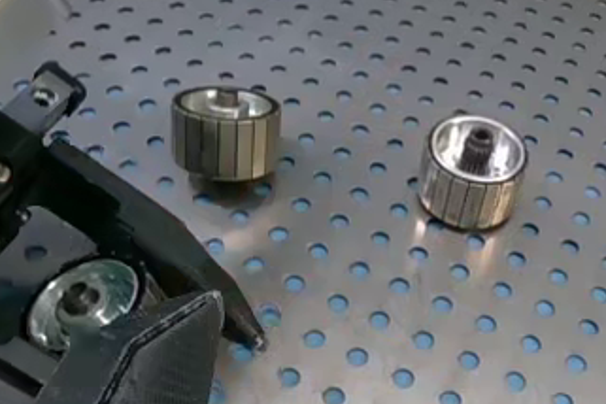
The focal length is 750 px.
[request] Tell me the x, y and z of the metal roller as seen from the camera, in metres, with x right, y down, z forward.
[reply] [-0.054, -0.035, 0.239]
